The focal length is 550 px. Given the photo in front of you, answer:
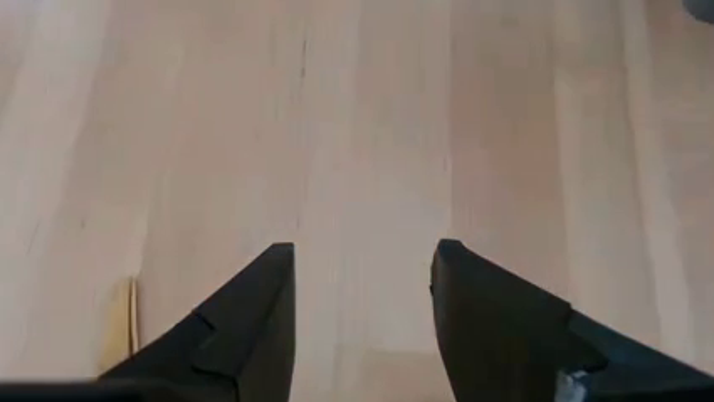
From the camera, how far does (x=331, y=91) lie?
0.902 ft

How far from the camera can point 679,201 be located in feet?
0.811

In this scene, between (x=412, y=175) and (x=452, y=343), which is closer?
(x=452, y=343)

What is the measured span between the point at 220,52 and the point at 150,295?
132mm

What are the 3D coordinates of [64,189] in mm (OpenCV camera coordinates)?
(-148, -6, 263)

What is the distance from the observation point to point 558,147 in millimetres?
259

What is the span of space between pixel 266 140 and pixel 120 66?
0.322 ft

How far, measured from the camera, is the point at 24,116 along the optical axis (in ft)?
0.918

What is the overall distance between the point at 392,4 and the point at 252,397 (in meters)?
0.261

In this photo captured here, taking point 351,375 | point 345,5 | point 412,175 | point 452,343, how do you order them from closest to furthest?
point 452,343 < point 351,375 < point 412,175 < point 345,5

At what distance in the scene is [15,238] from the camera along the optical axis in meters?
0.256

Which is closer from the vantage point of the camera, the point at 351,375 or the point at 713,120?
the point at 351,375

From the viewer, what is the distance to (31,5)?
307 millimetres

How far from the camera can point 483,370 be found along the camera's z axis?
8.3 cm

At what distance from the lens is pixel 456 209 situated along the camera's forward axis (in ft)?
0.822

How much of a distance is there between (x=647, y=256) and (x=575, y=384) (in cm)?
20.5

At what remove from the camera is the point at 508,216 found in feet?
0.816

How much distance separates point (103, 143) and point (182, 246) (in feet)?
0.243

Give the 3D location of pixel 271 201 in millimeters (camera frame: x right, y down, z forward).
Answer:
(-41, 0, 256)

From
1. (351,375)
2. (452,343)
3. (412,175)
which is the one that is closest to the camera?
(452,343)

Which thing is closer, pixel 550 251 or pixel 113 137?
pixel 550 251

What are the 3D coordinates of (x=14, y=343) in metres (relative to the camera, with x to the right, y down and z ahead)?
(-0.157, 0.066, 0.238)

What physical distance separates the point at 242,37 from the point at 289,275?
0.747 feet
